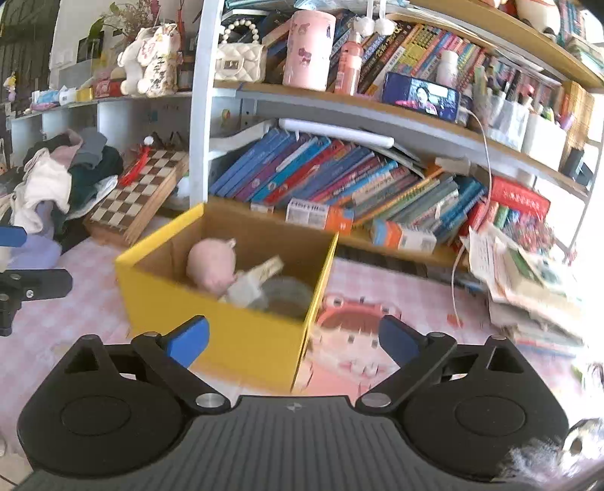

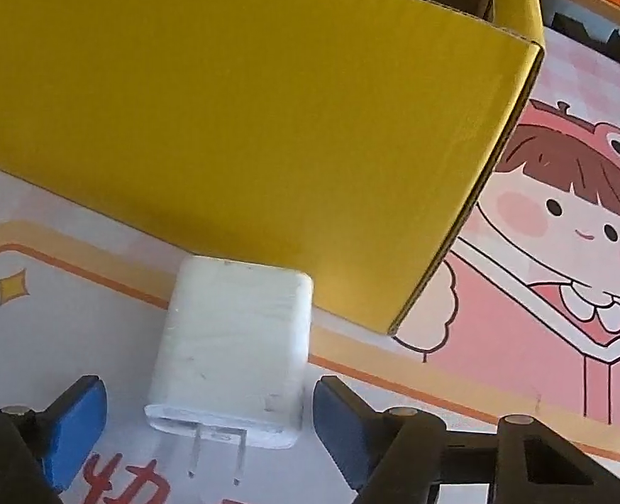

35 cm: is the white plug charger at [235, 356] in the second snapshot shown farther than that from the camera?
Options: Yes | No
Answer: No
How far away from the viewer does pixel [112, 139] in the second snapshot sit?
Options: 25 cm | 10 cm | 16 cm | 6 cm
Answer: 16 cm
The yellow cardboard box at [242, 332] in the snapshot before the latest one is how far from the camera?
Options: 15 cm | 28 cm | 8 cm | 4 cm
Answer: 28 cm
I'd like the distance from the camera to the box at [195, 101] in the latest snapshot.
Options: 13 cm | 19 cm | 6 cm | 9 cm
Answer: 13 cm
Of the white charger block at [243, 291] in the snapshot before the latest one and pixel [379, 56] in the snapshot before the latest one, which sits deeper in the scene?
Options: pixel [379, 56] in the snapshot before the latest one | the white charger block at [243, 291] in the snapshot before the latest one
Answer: pixel [379, 56] in the snapshot before the latest one
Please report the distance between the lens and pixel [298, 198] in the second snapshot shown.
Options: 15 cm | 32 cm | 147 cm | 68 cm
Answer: 15 cm
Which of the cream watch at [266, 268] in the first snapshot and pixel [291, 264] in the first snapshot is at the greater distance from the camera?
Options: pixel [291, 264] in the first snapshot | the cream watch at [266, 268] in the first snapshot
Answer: pixel [291, 264] in the first snapshot
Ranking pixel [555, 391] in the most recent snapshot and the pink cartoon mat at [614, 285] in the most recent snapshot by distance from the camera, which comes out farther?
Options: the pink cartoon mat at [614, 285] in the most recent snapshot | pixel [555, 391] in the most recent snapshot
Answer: the pink cartoon mat at [614, 285] in the most recent snapshot
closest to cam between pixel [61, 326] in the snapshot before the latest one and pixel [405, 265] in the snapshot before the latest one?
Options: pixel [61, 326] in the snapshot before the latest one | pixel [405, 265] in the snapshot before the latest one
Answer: pixel [61, 326] in the snapshot before the latest one
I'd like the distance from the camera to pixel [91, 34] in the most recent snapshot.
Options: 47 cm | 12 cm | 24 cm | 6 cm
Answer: 12 cm
